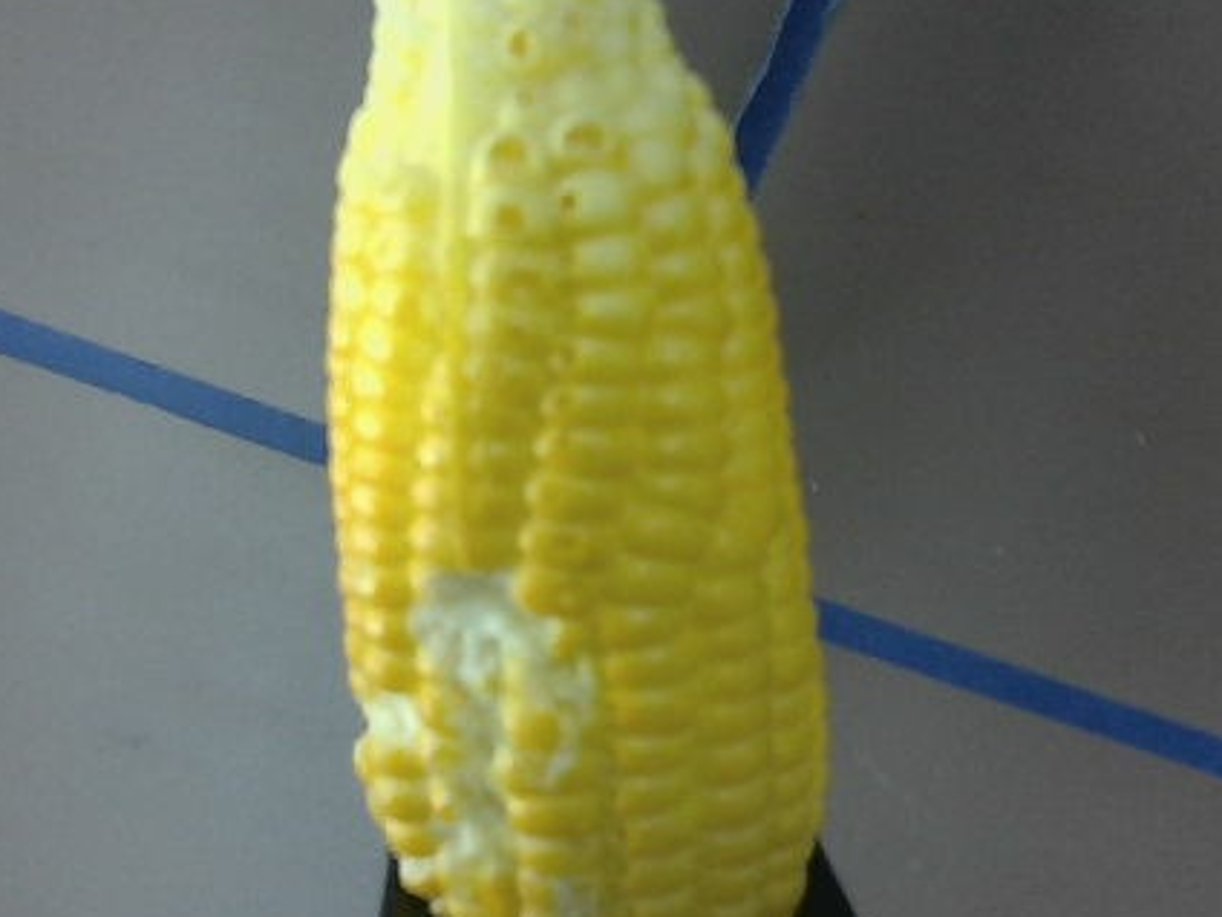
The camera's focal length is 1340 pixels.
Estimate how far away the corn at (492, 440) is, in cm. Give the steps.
Actual size: about 4.1 cm
Opposite edges: (331, 456), (785, 413)
Apparent size = sqrt((785 - 331)^2 + (456 - 413)^2) = 456 px
Distance from the camera = focal length * actual size / apparent size = 1340 * 4.1 / 456 = 12.0 cm
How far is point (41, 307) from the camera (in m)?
0.306
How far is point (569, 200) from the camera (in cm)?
10.8
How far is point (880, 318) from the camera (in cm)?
29.8
